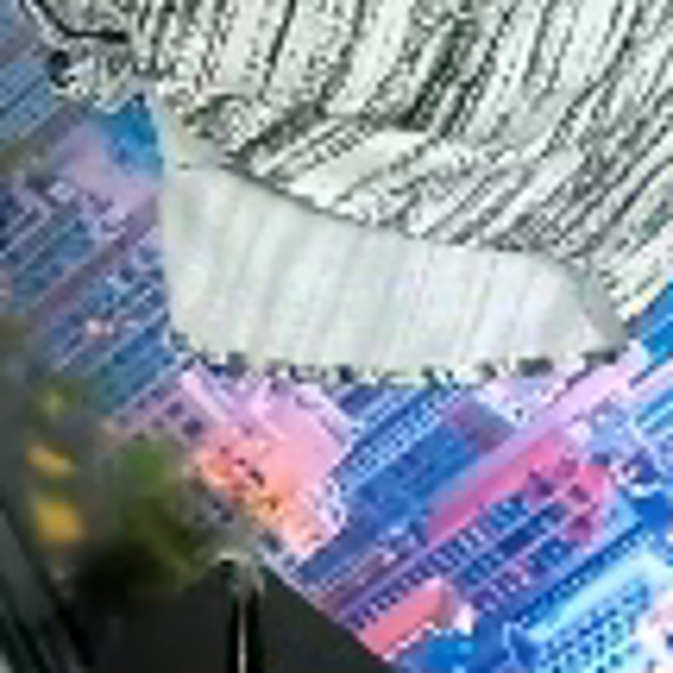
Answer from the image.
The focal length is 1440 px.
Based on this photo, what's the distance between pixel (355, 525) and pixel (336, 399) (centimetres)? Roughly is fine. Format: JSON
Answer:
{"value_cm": 5}
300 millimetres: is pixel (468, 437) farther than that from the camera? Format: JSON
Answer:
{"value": true}
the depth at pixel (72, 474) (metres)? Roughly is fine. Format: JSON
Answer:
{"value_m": 0.57}
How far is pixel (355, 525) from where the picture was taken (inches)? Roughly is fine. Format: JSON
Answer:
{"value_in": 20}
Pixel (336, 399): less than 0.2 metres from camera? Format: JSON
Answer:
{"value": false}
